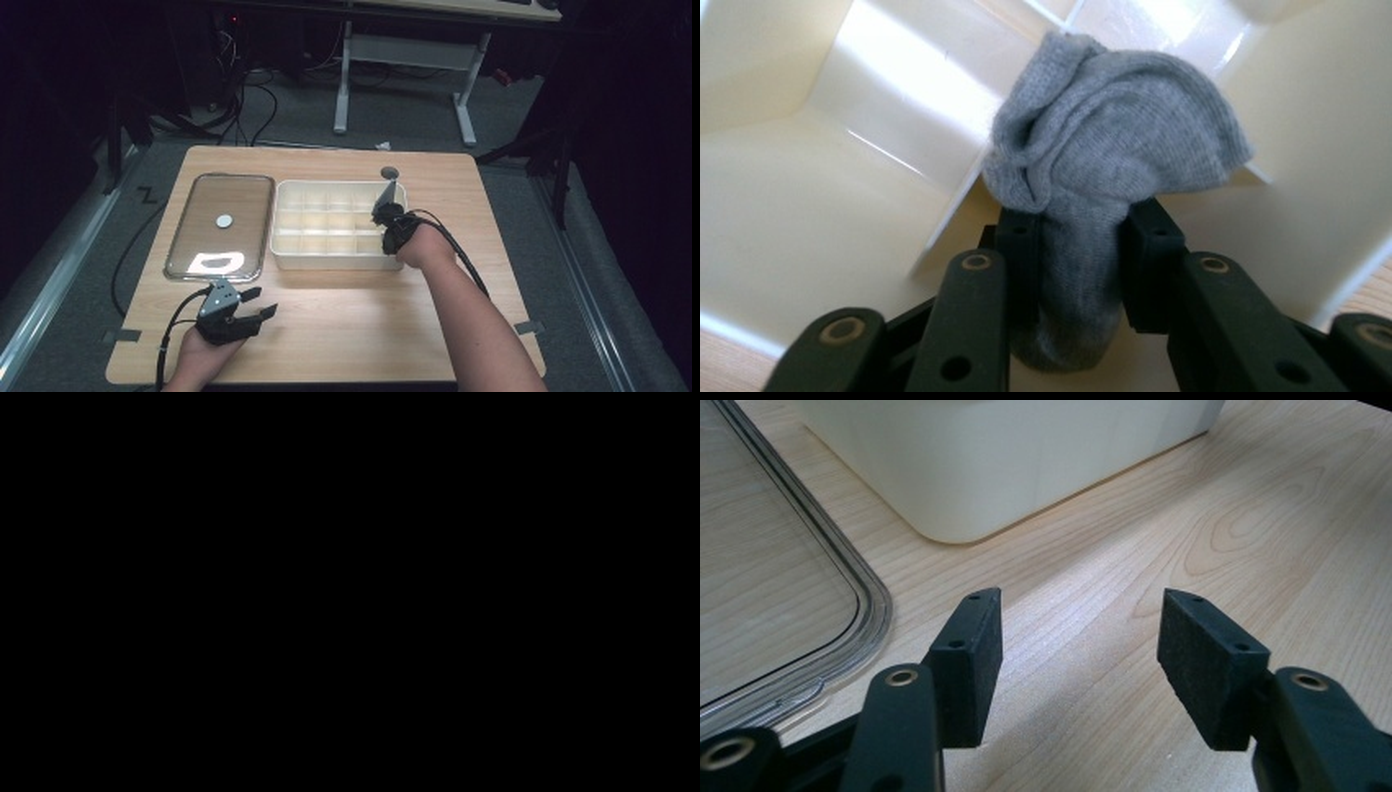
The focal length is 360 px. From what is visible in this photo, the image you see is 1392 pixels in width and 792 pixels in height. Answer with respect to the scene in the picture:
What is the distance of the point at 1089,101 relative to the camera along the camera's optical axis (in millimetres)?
69

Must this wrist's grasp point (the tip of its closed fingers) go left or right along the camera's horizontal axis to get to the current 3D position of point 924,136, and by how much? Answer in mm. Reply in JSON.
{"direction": "left", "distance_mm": 49}

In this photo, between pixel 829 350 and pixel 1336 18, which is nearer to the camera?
pixel 829 350

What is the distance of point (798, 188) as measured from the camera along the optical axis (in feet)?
0.29

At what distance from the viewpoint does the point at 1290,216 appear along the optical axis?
7.3 cm

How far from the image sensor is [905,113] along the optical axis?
0.382 feet

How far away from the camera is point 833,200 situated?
3.70 inches

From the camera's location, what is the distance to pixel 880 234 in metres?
0.10

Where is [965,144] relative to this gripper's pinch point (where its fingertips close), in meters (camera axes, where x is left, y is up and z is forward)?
(0.036, 0.024, 0.008)

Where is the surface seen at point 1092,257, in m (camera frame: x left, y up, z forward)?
(-0.011, -0.014, 0.083)

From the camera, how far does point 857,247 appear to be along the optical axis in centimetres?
8.5

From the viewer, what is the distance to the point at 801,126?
4.32 inches

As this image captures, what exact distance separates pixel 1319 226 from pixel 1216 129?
0.086 ft

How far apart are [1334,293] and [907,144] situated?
0.384 feet

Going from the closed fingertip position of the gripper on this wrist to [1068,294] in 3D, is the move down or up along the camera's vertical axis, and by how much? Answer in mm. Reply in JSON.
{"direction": "down", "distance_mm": 17}

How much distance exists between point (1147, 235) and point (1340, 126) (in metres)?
0.05

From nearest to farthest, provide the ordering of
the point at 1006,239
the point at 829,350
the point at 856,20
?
the point at 829,350 → the point at 1006,239 → the point at 856,20

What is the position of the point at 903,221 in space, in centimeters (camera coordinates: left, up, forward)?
(4.3, -0.8, 10.7)

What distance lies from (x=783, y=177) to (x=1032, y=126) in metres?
0.07

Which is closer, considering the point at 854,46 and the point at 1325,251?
the point at 1325,251

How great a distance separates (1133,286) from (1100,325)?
0.01 metres

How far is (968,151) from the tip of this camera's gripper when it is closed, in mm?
42

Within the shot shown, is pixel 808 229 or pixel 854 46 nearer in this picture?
pixel 808 229

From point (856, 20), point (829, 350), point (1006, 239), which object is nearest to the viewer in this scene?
point (829, 350)

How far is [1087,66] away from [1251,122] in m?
0.06

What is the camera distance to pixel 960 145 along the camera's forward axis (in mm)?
121

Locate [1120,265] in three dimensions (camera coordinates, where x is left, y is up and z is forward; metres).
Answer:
(-0.018, -0.017, 0.085)
